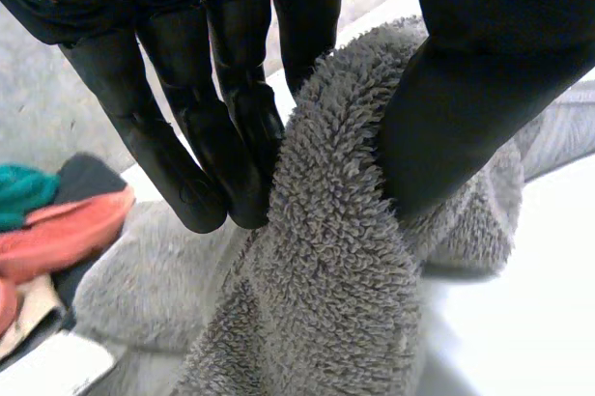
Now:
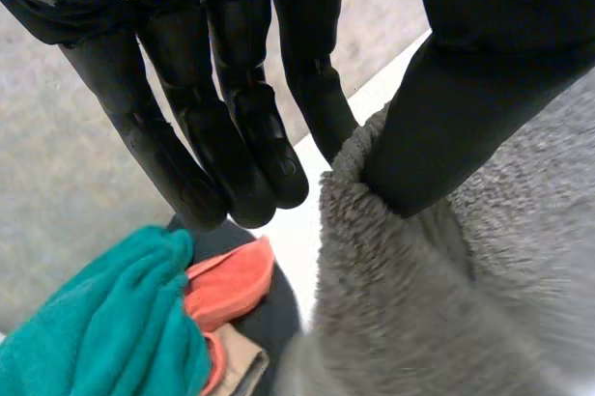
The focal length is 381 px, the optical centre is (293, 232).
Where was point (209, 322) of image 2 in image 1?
[20, 269]
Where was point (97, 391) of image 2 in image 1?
out of view
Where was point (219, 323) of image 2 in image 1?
[33, 272]
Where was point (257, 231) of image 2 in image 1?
[132, 183]
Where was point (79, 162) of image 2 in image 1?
out of view
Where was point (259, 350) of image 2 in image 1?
[55, 306]
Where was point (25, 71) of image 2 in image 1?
out of view
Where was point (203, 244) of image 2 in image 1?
[68, 191]
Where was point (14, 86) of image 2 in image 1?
out of view
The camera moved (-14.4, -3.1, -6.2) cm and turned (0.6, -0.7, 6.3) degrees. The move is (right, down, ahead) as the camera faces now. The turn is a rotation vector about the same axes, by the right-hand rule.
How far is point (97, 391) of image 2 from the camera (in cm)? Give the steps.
Same point in image 1: out of view, so can't triangulate
Depth ≈ 29.3 cm
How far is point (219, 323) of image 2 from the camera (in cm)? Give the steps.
Same point in image 1: (33, 272)
Lens distortion: small
With the camera's turn undone = (33, 272) rotated by (-0.6, 0.7, -6.3) degrees = (45, 304)
Shift in x = 45 - 219 = -174 px
Pixels from centre = 45 - 293 = -248 px
Depth = (focal length * move right - pixels from centre * move ahead) / shift = (381 * (-14.4) - (-248) * (-6.2)) / (-174) = (-5486.4 - 1537.6) / (-174) = -7024 / (-174) = 40.4 cm
